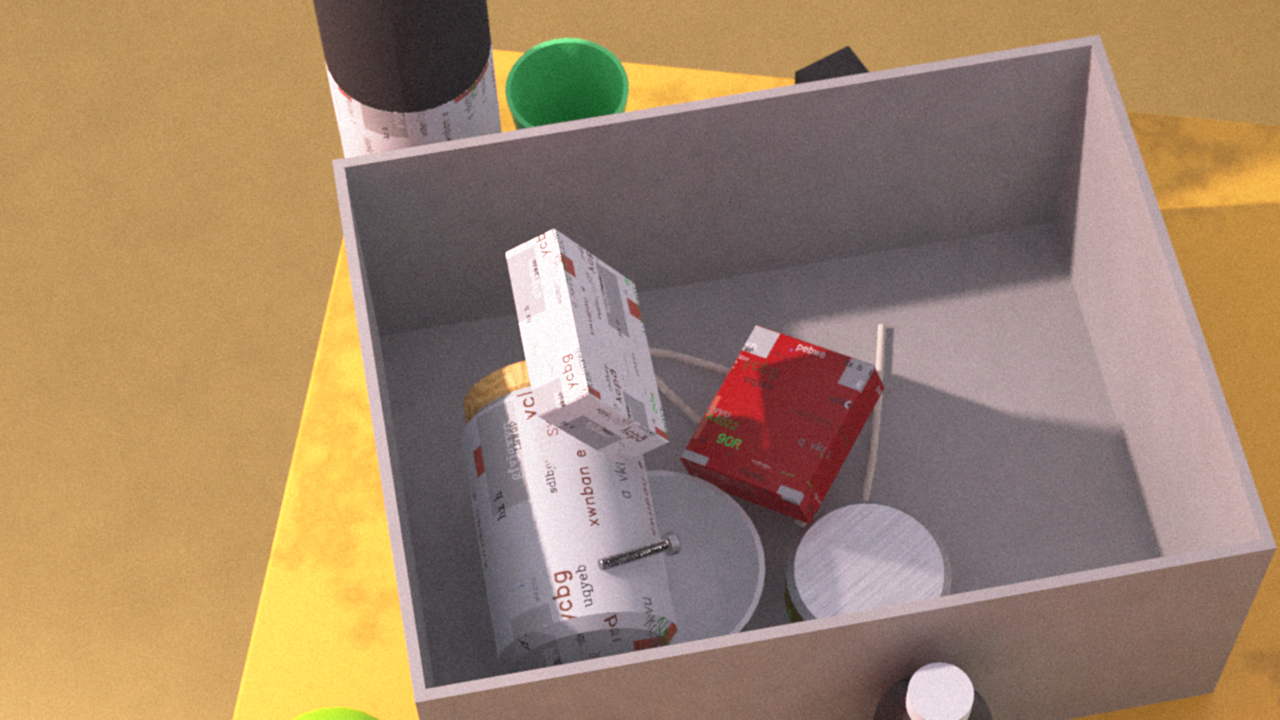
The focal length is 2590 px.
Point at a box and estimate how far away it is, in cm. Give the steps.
Position in the image: (783, 423)
Endpoints: (741, 497), (823, 348)
Size in the image = sqrt((823 - 741)**2 + (497 - 348)**2) = 170 px
True size ~ 9.0 cm
Distance = focal length * true size / size in the image = 2590 * 9.0 / 170 = 137.1 cm
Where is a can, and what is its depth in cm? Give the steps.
Position in the image: (863, 561)
Endpoints: (786, 568), (940, 541)
Size in the image = sqrt((940 - 786)**2 + (568 - 541)**2) = 156 px
True size ~ 8.1 cm
Distance = focal length * true size / size in the image = 2590 * 8.1 / 156 = 134.5 cm
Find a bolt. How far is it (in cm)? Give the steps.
Position in the image: (643, 552)
Endpoints: (598, 564), (679, 541)
Size in the image = sqrt((679 - 598)**2 + (564 - 541)**2) = 84 px
True size ~ 4.2 cm
Distance = focal length * true size / size in the image = 2590 * 4.2 / 84 = 129.5 cm
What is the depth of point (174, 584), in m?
2.076
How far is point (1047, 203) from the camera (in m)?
1.460
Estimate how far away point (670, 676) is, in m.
1.187
